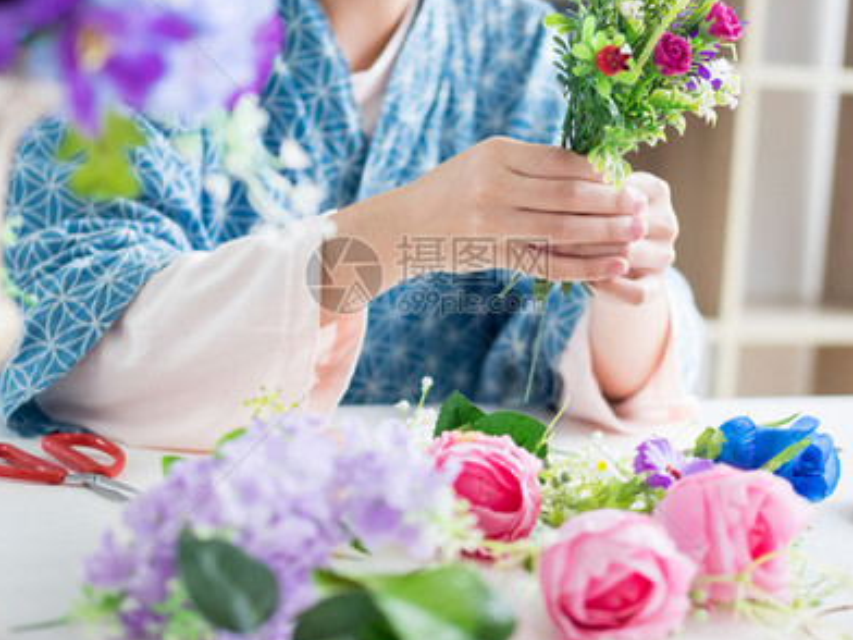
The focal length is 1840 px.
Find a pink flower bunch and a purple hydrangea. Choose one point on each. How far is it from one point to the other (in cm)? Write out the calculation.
Pink flower bunch: pixel (636, 545), depth ≈ 90.0 cm
Purple hydrangea: pixel (273, 514), depth ≈ 87.0 cm
Difference in the image plane ≈ 17.6 cm
Depth difference = 90.0 − 87.0 = 3.0 cm
Distance = √(difference in the image plane² + depth difference²) = √(17.6² + 3.0²) = 17.9 cm
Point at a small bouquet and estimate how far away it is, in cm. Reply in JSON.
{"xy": [643, 55], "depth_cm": 112.4}
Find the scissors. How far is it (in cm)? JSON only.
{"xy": [51, 469], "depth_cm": 115.2}
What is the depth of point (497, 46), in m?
1.764
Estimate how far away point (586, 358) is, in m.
1.489
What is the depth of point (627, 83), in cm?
113.3
